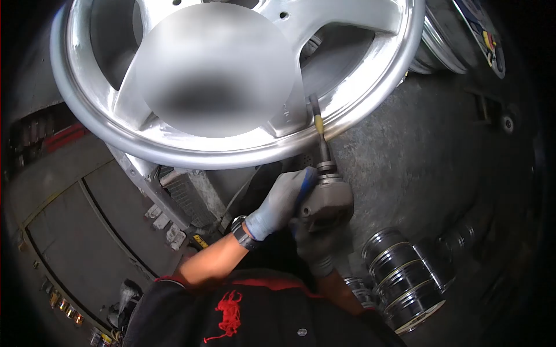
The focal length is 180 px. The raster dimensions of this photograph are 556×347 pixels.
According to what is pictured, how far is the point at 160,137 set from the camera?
230 mm

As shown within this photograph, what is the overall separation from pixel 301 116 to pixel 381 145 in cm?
106.6

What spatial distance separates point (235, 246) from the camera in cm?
28.0

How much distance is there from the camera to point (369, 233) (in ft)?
4.350

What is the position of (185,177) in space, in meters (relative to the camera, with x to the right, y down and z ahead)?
(-0.651, 0.002, 1.193)

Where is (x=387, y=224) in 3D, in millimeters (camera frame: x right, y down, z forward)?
(986, 407, 1273)

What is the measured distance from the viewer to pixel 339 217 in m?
0.263

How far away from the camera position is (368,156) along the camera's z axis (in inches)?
42.85

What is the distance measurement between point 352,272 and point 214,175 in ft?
5.174

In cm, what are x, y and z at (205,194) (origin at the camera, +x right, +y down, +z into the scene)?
(-49.6, 12.3, 122.9)

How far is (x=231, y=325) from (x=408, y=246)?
5.385 feet

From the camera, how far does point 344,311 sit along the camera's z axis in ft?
0.825

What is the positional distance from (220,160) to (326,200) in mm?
170

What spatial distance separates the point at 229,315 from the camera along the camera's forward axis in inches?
6.89

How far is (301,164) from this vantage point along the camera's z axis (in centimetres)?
110.8

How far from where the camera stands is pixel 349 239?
132.7 centimetres

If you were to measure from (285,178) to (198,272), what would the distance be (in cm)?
22.5
